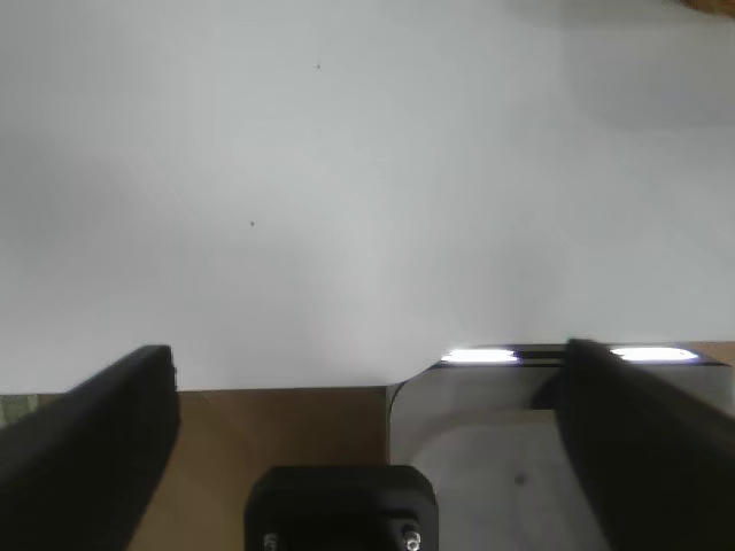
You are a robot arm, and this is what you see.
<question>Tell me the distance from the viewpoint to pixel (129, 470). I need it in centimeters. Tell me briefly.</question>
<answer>Relative to the camera, pixel (129, 470) sits at a depth of 10.2 centimeters.</answer>
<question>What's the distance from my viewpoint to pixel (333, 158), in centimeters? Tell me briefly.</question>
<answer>The distance from the camera to pixel (333, 158) is 32.4 centimeters.</answer>
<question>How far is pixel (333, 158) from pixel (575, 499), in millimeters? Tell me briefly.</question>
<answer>Measured in 3D, the distance from pixel (333, 158) to pixel (575, 499) is 220 millimeters.</answer>
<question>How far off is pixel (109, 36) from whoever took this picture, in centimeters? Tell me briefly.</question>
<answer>Along the camera's viewing axis, pixel (109, 36) is 31.7 centimeters out.</answer>
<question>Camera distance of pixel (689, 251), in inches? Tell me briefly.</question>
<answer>From where the picture was taken, pixel (689, 251) is about 13.1 inches away.</answer>
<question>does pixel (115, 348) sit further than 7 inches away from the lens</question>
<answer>Yes</answer>
